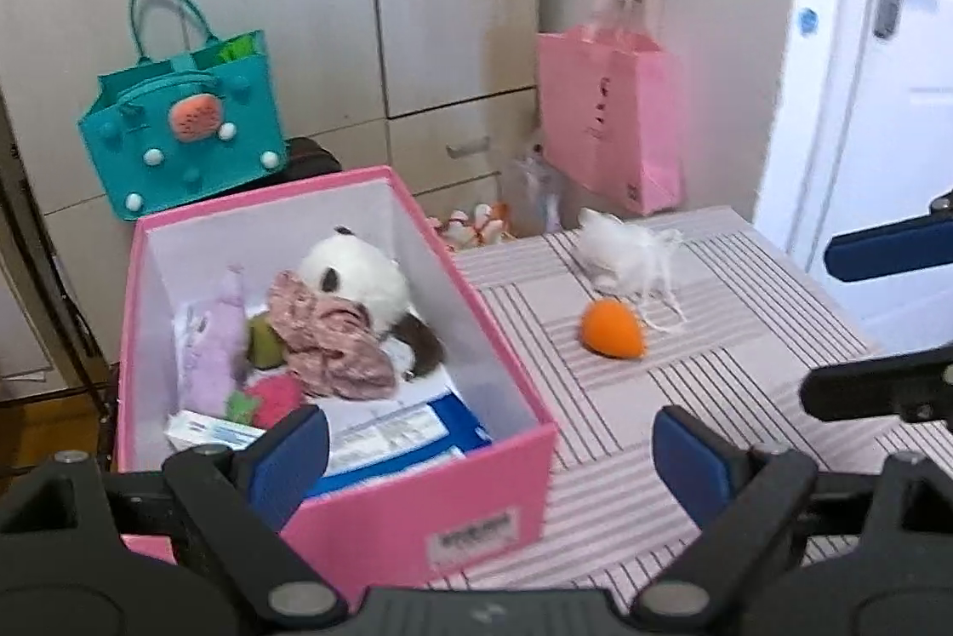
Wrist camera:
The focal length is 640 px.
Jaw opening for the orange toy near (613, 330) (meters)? The orange toy near (613, 330): about 0.046 m.
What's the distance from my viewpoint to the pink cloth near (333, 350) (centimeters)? The camera is 40.0 cm from the pink cloth near (333, 350).
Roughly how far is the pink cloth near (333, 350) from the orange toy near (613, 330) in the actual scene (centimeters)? About 20.2 cm apart.
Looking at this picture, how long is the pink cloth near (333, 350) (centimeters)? close to 9.9 cm
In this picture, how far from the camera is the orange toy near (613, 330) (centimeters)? 46.3 cm, roughly.
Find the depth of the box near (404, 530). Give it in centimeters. About 27.9 cm from the camera.
